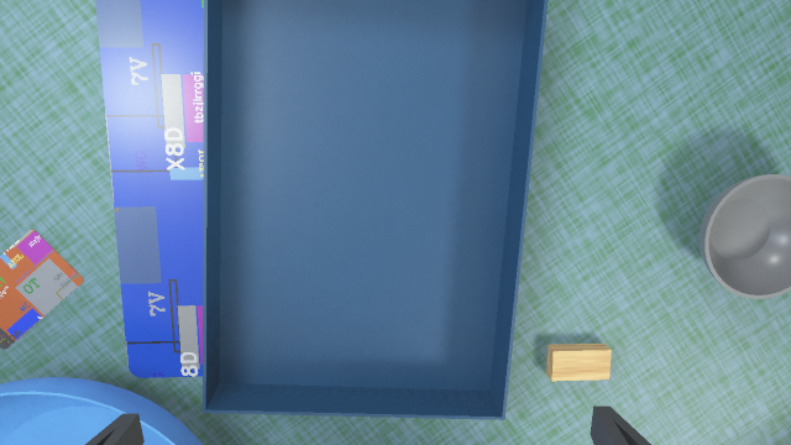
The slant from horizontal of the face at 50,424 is 0 deg.
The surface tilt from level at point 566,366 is 0 deg.
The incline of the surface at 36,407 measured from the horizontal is 32 deg.
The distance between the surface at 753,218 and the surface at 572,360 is 18.4 centimeters.
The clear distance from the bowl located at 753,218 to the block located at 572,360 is 9.5 centimeters.
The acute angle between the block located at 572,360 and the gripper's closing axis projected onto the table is 1 deg.
